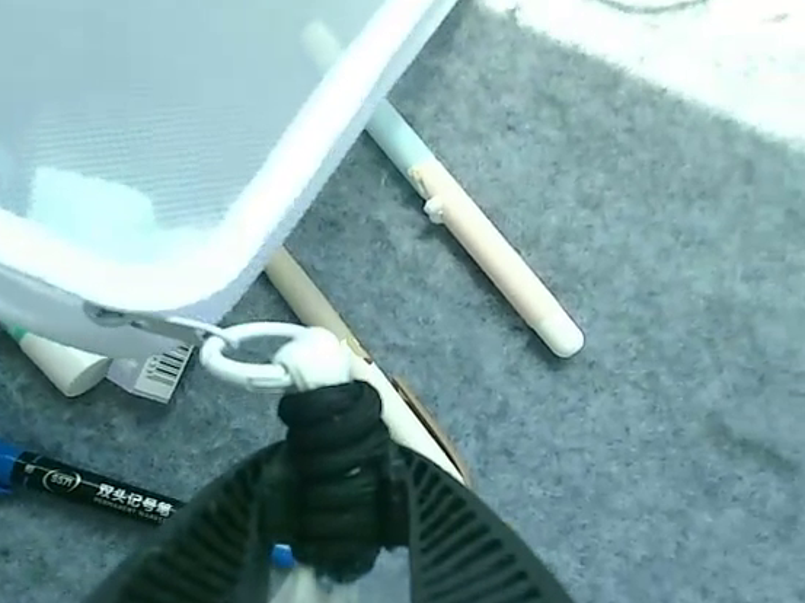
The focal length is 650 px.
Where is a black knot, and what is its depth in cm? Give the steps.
Location: (338, 443)
Edge pixels: (296, 487), (383, 478)
Span in pixels = √((383 - 296)² + (487 - 478)²) = 87 px
True span ≈ 1.5 cm
Distance from the camera = focal length · true span / span in pixels = 650 · 1.5 / 87 = 11.2 cm
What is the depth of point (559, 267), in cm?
22.5
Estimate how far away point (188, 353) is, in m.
0.211
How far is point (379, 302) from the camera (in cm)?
22.3
